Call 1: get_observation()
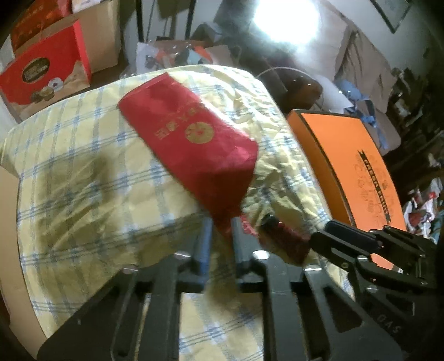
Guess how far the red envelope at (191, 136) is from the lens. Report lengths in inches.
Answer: 5.5
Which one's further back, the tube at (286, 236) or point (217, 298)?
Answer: tube at (286, 236)
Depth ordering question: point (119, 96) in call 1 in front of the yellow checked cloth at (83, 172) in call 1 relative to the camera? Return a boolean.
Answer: False
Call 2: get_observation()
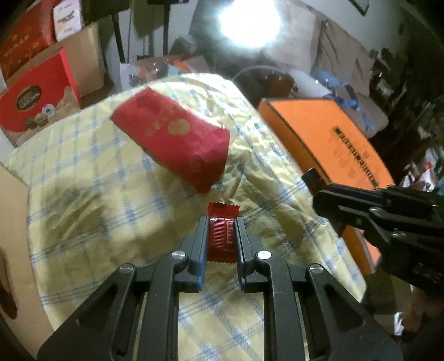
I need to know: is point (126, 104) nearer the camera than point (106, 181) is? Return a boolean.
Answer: False
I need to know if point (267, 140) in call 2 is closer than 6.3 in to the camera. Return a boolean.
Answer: False
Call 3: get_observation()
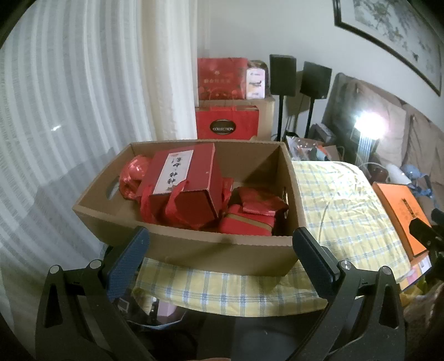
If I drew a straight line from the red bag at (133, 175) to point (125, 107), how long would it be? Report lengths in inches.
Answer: 7.0
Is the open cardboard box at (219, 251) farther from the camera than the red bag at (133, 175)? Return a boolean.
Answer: False
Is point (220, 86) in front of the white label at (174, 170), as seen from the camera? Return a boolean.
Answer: False
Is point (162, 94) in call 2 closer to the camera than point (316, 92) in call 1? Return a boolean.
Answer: True
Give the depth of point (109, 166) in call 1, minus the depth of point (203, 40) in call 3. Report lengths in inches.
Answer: -25.1
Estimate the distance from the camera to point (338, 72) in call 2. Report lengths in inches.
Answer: 35.1
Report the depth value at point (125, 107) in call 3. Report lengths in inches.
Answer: 14.0
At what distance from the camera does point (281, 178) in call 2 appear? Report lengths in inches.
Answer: 7.1
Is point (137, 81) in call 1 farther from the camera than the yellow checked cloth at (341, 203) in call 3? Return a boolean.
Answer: False
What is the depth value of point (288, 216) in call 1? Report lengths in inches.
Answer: 5.7
